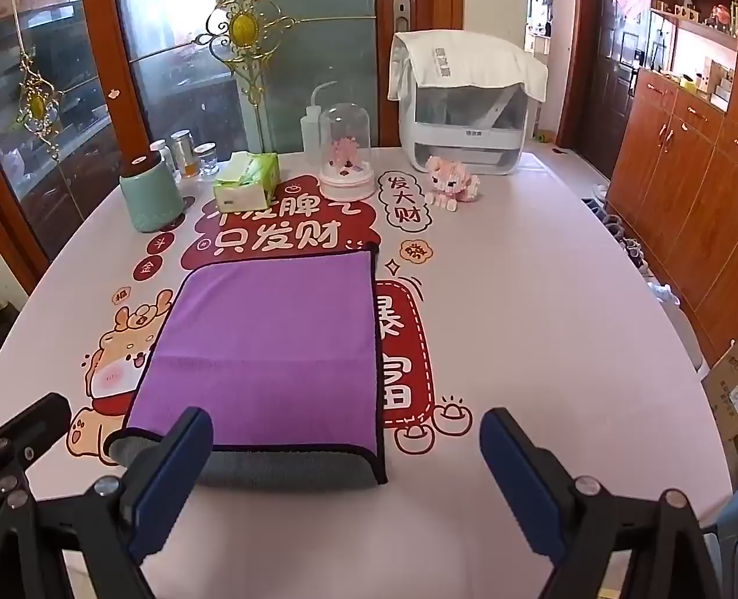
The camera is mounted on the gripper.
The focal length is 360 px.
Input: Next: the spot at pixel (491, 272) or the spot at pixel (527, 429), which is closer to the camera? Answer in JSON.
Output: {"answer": "spot at pixel (527, 429)"}
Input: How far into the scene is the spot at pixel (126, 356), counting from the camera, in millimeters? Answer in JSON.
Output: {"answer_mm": 393}
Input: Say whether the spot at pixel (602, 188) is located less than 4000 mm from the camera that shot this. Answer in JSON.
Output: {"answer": true}
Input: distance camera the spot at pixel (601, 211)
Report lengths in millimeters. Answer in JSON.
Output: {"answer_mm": 1992}
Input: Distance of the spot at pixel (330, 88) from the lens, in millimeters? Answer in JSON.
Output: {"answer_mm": 697}
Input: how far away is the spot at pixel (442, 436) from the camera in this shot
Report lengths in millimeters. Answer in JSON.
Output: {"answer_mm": 333}
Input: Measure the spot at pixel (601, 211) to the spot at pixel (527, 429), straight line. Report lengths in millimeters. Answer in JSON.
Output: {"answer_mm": 2293}
